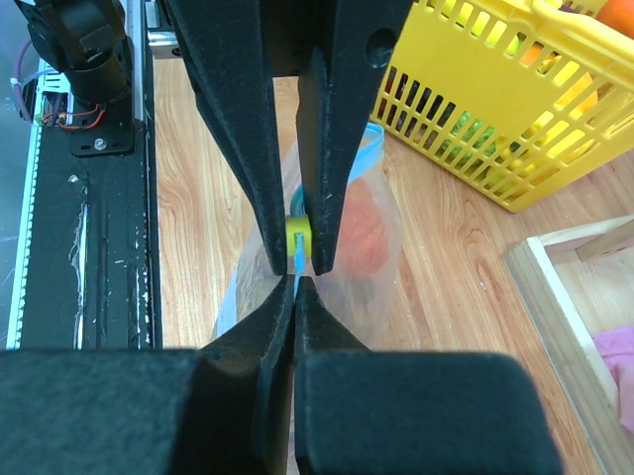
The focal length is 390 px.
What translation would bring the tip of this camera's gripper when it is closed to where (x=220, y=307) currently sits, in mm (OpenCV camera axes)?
(-90, 55, 249)

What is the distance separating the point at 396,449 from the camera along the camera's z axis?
0.094ft

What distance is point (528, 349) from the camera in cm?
41.2

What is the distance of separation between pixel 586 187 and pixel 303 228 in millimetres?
535

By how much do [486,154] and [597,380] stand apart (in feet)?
0.814

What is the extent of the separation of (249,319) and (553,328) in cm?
40.5

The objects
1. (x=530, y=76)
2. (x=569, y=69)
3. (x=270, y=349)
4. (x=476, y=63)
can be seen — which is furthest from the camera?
(x=476, y=63)

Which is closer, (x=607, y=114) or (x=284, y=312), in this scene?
(x=284, y=312)

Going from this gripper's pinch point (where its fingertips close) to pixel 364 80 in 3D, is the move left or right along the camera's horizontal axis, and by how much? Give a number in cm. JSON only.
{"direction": "right", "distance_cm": 2.0}

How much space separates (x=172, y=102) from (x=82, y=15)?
0.146 m

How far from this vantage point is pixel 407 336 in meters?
0.406

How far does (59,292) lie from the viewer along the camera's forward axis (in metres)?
0.385

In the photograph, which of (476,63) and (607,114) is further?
(476,63)

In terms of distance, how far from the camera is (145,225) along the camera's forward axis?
428 mm

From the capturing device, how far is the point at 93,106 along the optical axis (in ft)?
1.551

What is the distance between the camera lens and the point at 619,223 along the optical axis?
42.5cm

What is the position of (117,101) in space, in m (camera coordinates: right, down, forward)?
(-0.247, -0.168, 0.480)

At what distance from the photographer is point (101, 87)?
447 millimetres

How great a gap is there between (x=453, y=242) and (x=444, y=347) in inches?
4.94

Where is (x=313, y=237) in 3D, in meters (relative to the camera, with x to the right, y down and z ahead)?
(0.000, 0.001, 0.135)

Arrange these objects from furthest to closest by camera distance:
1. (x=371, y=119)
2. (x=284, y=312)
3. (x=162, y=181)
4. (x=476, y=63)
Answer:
(x=371, y=119), (x=162, y=181), (x=476, y=63), (x=284, y=312)

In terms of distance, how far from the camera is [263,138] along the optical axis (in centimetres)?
10.6

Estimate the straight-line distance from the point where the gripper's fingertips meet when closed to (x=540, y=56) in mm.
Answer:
295

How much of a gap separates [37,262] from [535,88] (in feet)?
1.665

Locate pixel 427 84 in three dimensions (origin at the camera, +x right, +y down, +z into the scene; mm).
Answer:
(119, -159, 404)

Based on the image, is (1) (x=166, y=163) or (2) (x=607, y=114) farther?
(1) (x=166, y=163)

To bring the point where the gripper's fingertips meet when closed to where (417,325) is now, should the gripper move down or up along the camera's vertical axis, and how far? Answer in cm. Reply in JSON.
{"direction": "down", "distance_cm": 7.7}
